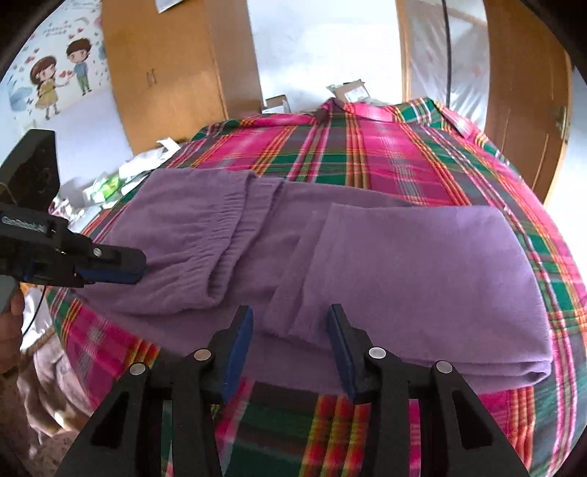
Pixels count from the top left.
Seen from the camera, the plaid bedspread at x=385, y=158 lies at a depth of 292 millimeters.
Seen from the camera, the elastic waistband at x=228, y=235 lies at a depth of 162 millimeters.
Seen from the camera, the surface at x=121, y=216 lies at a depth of 228 millimeters.
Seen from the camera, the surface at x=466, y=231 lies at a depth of 129 millimeters.
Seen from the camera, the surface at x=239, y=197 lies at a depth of 194 millimeters.
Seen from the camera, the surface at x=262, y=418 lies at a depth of 94 millimeters.
